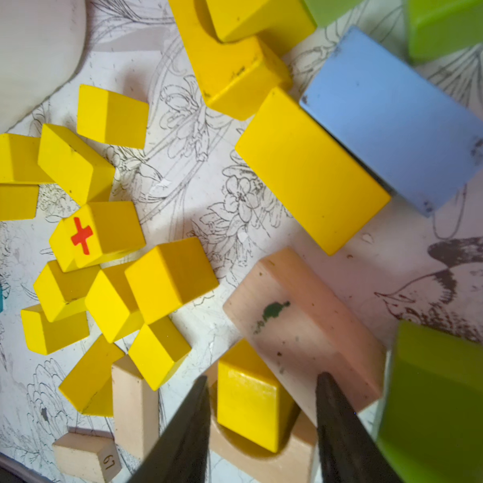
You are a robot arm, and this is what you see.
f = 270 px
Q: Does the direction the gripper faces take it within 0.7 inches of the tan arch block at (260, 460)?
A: No.
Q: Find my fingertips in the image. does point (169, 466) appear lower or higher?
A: In the image, point (169, 466) appears lower than the fingertips.
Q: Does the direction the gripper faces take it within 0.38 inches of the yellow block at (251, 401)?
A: No.
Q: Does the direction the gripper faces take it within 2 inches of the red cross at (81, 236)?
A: No.
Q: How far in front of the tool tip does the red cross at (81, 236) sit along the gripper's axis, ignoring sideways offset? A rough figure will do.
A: 8 centimeters.
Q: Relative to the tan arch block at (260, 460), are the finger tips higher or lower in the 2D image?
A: In the 2D image, the finger tips appear higher than the tan arch block at (260, 460).
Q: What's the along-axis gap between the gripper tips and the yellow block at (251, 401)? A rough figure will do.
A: 1 centimeter.
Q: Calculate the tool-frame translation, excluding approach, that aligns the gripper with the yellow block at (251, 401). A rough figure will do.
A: The gripper should go 1 centimeter left and 2 centimeters down.
